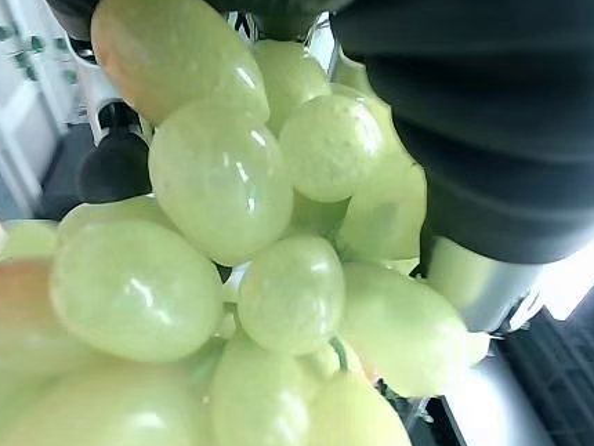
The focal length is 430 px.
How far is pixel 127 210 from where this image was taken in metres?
0.084

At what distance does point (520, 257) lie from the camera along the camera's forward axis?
7.4 centimetres

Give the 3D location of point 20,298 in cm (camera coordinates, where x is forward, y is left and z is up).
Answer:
(7.9, 5.4, -1.5)

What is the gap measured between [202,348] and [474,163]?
5.9 centimetres

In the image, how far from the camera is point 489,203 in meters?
0.068

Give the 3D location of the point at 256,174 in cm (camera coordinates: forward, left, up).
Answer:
(7.2, 0.7, 0.8)

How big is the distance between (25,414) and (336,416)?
0.061 metres

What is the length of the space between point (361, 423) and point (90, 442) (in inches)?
1.96

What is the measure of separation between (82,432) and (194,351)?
24mm

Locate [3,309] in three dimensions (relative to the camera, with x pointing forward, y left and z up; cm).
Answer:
(7.8, 5.7, -1.7)

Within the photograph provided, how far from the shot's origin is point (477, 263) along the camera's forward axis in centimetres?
7.7

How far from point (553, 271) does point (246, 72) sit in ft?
0.207

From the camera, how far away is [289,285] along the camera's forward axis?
0.238 ft

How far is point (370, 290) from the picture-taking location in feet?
0.271

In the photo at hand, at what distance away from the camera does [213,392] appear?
3.18 inches

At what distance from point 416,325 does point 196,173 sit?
0.048 m

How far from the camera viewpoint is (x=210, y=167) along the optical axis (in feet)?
0.229

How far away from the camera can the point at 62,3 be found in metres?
0.081
